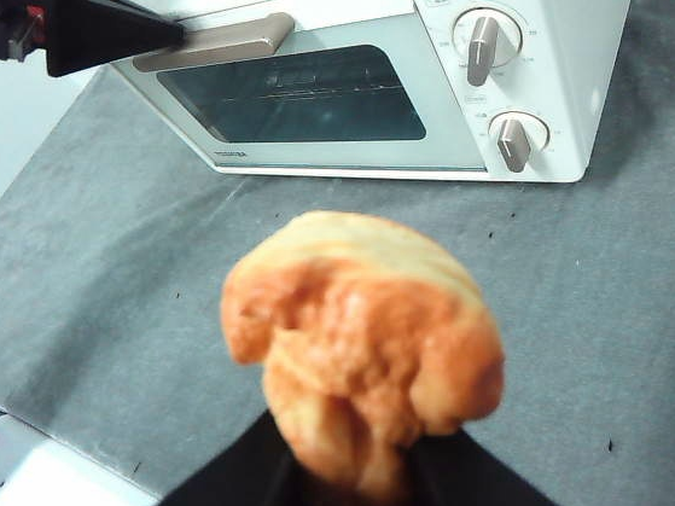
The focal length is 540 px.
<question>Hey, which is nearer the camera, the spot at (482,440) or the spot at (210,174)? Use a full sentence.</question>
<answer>In the comparison between the spot at (482,440) and the spot at (210,174), the closer to the camera is the spot at (482,440).</answer>
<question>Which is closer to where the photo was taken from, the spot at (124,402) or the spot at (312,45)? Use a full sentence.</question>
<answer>In the comparison between the spot at (124,402) and the spot at (312,45), the closer to the camera is the spot at (312,45).</answer>
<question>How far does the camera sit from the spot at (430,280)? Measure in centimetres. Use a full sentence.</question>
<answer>In camera coordinates, the spot at (430,280) has a depth of 8 centimetres.</answer>
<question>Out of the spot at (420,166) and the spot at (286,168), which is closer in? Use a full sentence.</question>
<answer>Of the spot at (286,168) and the spot at (420,166), the one nearer the lens is the spot at (420,166).</answer>
